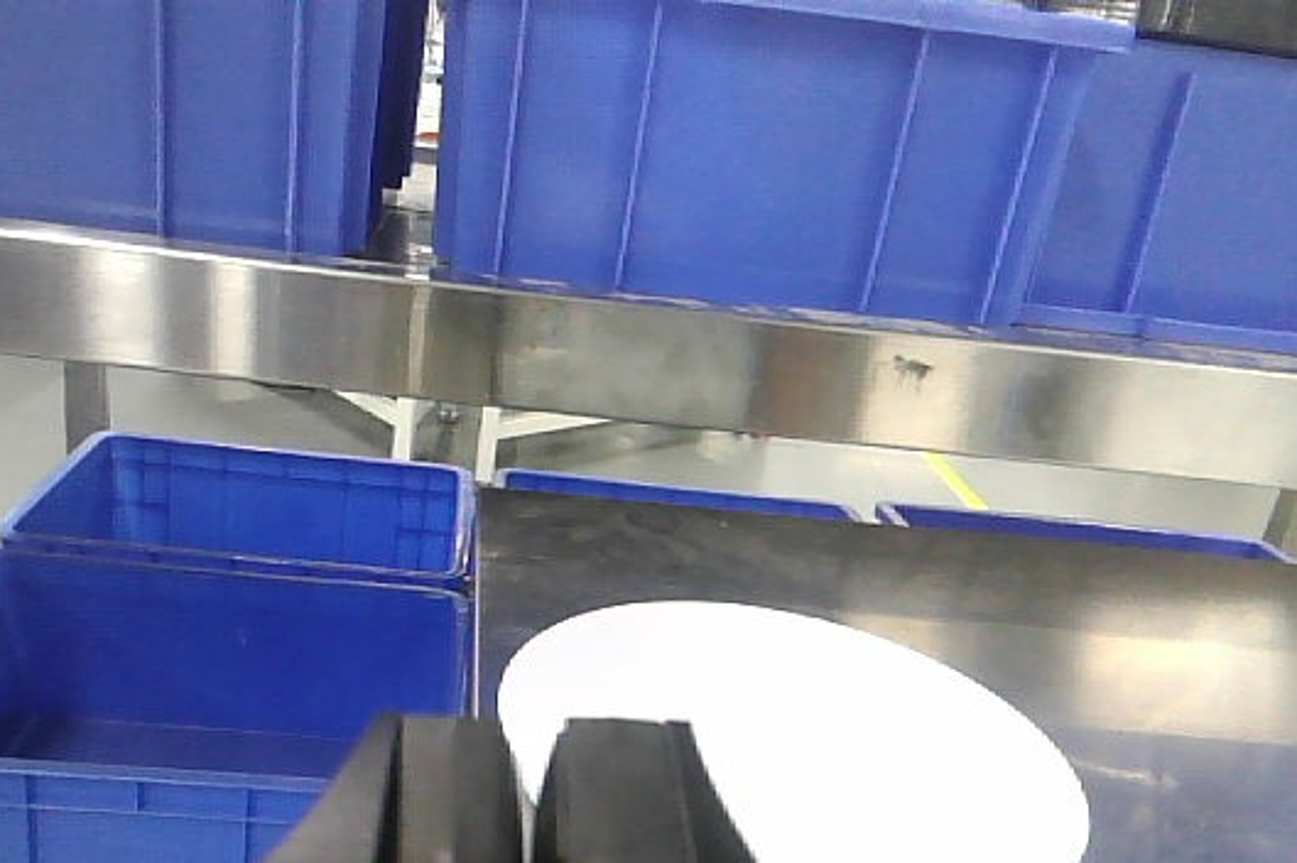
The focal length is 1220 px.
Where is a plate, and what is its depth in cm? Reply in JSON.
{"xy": [905, 810], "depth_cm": 39.5}
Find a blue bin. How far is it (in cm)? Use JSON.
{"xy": [199, 503], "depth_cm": 139.3}
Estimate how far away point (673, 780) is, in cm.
10.1
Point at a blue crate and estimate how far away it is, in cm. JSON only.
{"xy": [775, 153], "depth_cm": 63.8}
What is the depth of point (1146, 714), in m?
0.48
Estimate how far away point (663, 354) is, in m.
0.61
